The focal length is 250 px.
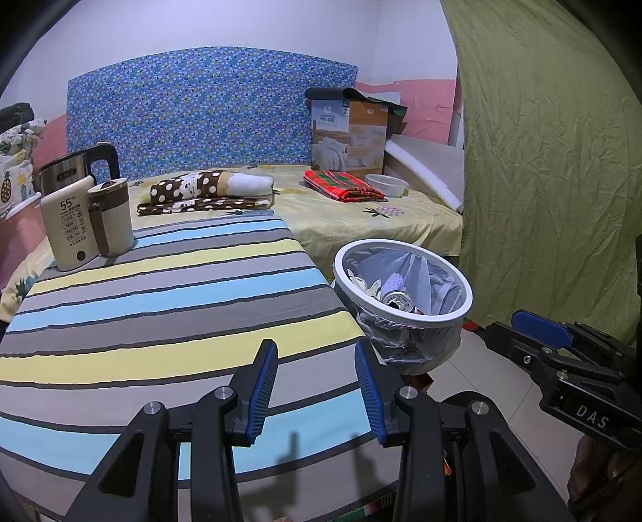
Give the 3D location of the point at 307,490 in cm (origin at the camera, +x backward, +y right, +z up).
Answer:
(-13.1, -0.8, -14.8)

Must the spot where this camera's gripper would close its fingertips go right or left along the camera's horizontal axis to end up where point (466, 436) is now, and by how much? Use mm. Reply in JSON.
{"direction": "right", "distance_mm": 49}

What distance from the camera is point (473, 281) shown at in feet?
3.241

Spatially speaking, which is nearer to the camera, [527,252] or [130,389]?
[130,389]

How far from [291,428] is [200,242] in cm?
36.5

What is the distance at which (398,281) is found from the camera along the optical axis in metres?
0.418

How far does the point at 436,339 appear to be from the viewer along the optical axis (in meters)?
0.326

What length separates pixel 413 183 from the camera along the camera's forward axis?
1.249 m

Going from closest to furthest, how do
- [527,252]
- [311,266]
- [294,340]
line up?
[294,340], [311,266], [527,252]

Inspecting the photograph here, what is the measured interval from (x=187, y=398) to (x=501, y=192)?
1.182 meters

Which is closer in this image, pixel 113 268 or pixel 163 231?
pixel 113 268

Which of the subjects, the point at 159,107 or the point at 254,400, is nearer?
the point at 254,400

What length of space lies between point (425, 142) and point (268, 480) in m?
1.451

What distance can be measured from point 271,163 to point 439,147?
1.021 metres

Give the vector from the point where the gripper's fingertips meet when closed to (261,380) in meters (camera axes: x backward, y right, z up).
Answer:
(0.044, -0.021, -0.002)

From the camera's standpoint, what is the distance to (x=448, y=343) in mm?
354

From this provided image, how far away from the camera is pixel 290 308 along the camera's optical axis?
29.7 centimetres

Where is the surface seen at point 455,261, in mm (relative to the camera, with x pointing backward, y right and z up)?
(-1042, 650, 98)

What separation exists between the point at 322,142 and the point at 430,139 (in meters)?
0.644

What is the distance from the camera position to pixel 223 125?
1169mm

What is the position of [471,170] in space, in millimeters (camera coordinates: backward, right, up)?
(-878, 693, 505)

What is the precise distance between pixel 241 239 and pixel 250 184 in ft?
1.399

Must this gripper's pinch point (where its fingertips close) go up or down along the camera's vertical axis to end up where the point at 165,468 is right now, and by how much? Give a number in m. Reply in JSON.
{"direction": "down", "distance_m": 0.020}

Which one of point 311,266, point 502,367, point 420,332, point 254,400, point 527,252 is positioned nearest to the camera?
point 254,400

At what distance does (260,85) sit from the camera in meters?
1.113

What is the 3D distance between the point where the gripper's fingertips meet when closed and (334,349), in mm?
128

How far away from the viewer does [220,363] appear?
218 mm
